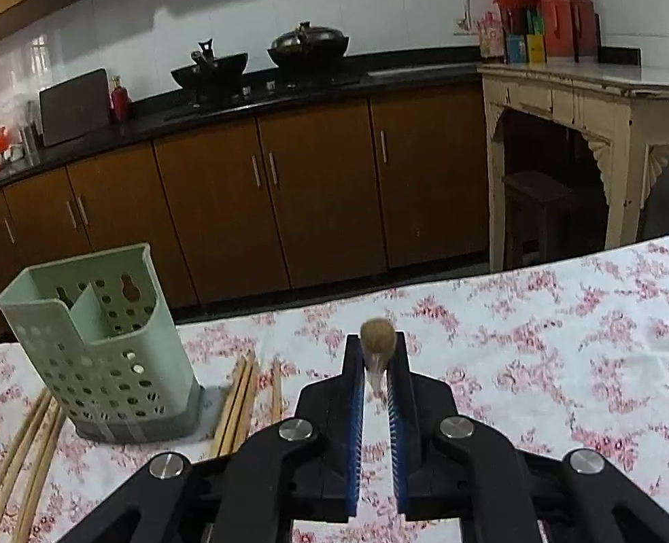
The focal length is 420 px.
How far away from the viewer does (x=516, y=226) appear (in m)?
1.293

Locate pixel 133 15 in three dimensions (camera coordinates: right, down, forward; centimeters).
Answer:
(-98.2, -116.5, 153.6)

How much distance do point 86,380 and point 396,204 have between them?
1324 millimetres

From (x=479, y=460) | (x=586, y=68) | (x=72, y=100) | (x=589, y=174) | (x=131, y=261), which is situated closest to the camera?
(x=479, y=460)

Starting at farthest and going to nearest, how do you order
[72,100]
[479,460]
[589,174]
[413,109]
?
[72,100], [413,109], [589,174], [479,460]

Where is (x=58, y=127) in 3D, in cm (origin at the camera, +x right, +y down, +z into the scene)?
(-138.9, -67.2, 166.3)

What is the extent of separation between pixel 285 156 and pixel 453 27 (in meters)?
1.079

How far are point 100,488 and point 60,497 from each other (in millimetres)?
43

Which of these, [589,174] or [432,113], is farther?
[432,113]

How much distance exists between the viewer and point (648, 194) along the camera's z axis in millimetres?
650

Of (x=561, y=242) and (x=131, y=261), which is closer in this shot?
(x=131, y=261)

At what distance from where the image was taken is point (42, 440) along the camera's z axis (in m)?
0.298

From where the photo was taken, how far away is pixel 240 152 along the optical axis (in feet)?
4.432

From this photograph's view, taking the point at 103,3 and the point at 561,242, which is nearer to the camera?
the point at 561,242

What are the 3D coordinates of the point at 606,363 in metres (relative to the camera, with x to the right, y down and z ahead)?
(0.228, 0.083, 0.296)

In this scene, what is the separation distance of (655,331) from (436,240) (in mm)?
1284

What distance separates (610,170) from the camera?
26.87 inches

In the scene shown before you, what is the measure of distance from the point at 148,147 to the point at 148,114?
54.5cm

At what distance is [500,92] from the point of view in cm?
112.7

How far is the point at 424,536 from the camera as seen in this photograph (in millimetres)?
209

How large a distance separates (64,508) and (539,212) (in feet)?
3.901

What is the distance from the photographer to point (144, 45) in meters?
1.610

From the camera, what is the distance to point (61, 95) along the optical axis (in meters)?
1.613
